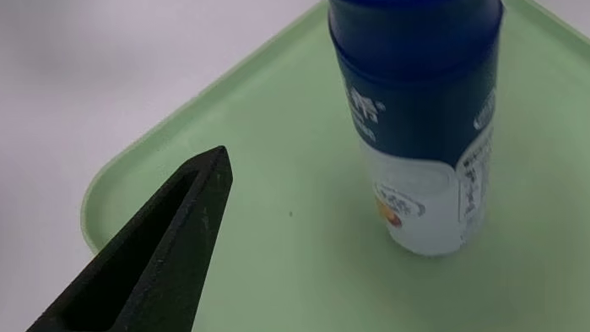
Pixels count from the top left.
| pixel (550, 191) range from camera | 10.2 inches |
| farther item, pixel (179, 196) vs pixel (267, 233) | Pixel (267, 233) |
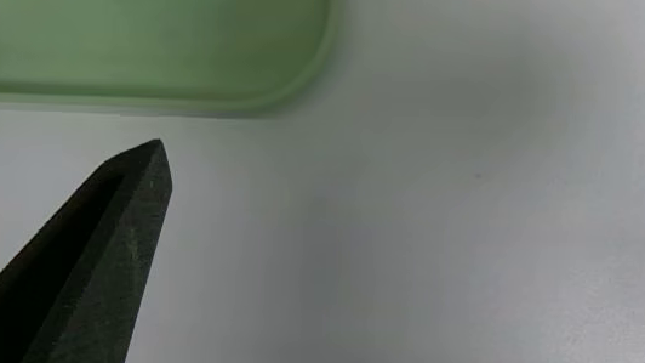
| pixel (484, 9) range from camera | 10.1 inches |
| farther item, pixel (24, 83) vs pixel (517, 68) | Pixel (24, 83) |
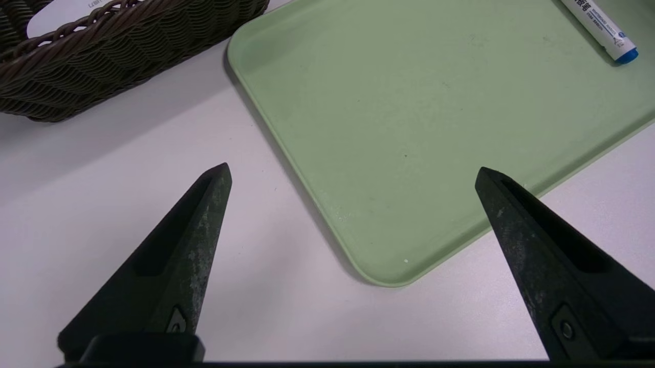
| pixel (50, 174) range from camera | 11.2 inches |
| farther item, pixel (143, 99) vs pixel (553, 251) | Pixel (143, 99) |
